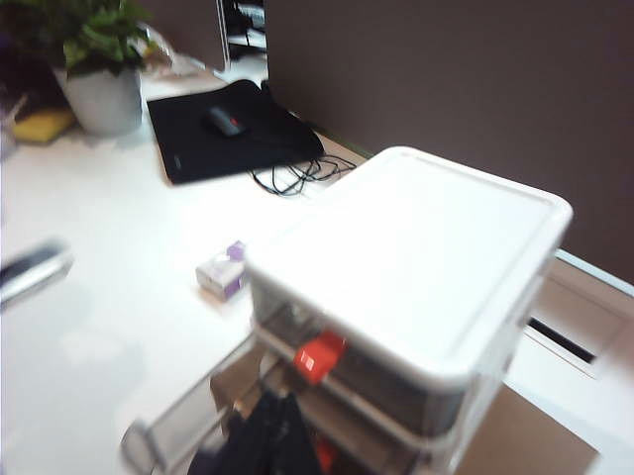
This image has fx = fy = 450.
Distance from the fingertips to the white lid: 165 millimeters.
